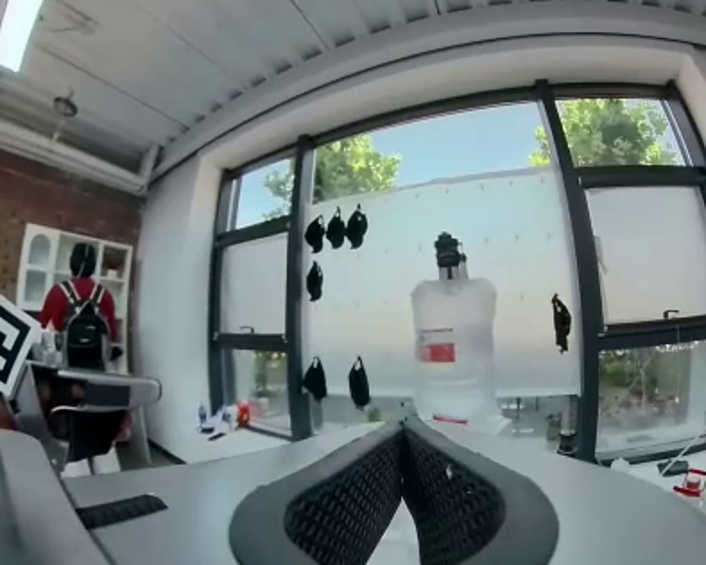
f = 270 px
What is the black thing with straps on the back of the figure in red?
A backpack.
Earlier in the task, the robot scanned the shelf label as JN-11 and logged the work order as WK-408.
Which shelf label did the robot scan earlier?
The shelf label it scanned was JN-11.
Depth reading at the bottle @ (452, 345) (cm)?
72.5
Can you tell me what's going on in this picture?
A dark gripper points toward a large window in a bright room, with a big clear jug in front of it, small black items hanging against the pane, and a figure in red standing off to the left.
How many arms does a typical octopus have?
A typical octopus has eight arms.
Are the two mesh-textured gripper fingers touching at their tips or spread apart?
Their tips are touching or nearly touching.
